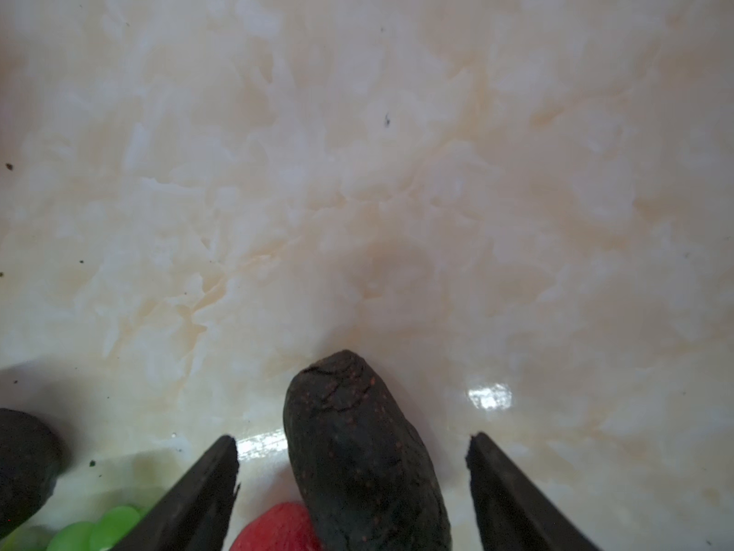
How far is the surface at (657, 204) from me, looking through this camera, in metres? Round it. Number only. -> 0.14
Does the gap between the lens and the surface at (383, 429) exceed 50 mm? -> yes
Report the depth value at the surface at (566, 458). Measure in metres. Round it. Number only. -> 0.14
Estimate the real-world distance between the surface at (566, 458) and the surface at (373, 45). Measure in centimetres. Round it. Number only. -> 20
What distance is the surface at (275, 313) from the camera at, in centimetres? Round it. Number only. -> 15
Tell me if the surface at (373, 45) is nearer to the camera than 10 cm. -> no
